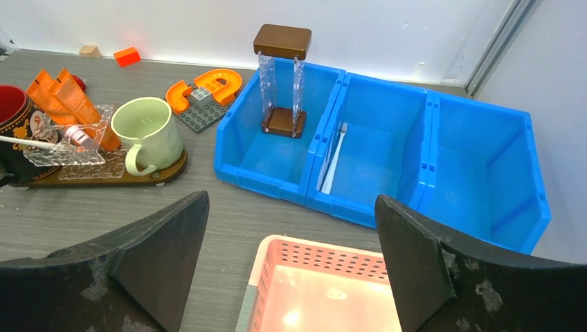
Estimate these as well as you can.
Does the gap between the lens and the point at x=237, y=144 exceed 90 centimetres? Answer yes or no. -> No.
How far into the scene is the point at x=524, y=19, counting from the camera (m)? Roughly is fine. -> 0.57 metres.
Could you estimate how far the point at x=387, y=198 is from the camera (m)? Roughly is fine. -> 0.13 metres.
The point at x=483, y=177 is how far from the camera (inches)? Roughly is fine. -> 21 inches.
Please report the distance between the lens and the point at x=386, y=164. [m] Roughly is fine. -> 0.55 metres.
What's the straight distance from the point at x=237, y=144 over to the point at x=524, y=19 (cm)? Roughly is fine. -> 59 centimetres.
